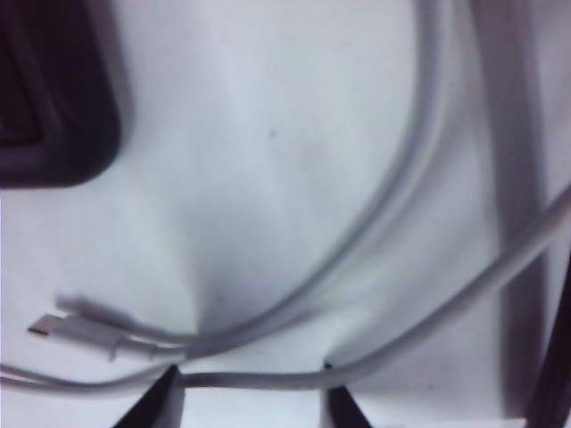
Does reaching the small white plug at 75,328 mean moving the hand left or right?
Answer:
Left
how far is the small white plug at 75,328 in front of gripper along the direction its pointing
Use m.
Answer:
Approx. 0.015m
